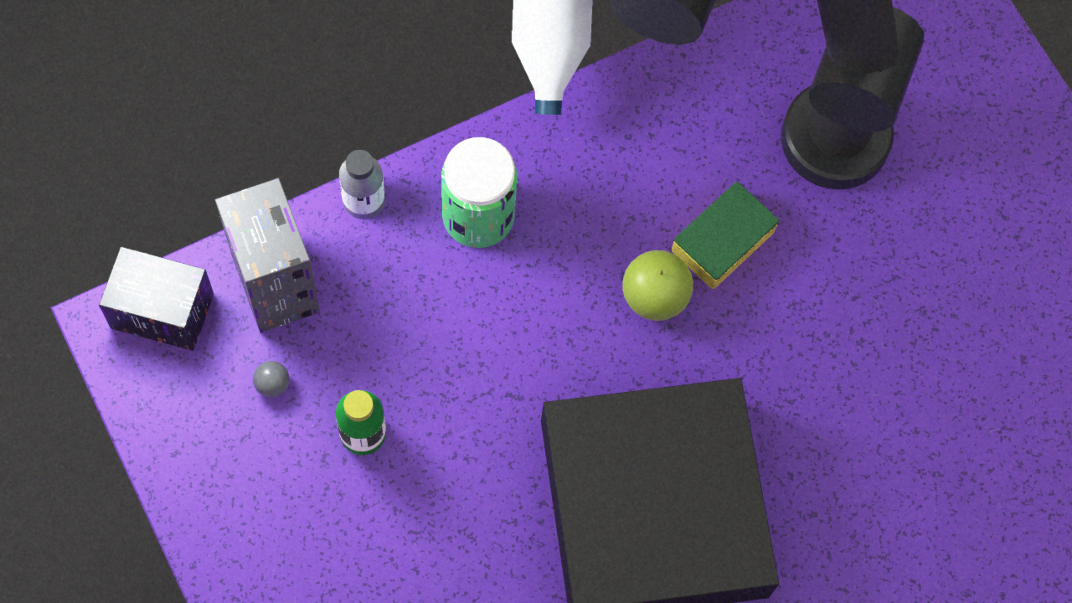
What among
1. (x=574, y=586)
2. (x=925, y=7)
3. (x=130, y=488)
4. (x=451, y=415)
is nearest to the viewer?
(x=574, y=586)

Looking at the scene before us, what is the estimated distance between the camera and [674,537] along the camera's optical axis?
202.1 cm

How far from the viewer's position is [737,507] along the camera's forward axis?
6.674 ft

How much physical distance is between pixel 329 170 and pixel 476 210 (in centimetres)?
106.4

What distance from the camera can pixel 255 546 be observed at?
2075 mm

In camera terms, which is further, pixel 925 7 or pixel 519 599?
pixel 925 7

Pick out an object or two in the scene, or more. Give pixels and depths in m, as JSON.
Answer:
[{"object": "jar", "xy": [478, 192], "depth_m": 2.080}, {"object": "bottle", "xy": [362, 185], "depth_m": 2.132}]

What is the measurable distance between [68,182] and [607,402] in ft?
4.413

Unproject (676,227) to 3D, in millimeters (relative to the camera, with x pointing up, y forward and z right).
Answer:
(84, 2220, 160)

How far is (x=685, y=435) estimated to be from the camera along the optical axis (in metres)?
2.059

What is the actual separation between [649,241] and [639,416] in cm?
24.2

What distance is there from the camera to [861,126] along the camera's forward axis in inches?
82.58

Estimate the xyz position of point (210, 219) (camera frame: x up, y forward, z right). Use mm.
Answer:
(130, 3082, -515)

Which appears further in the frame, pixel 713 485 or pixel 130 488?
pixel 130 488

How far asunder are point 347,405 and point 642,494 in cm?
32.1

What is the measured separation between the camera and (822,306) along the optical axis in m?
2.193

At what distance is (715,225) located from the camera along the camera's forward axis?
2183 mm

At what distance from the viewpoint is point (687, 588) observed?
2.003 m
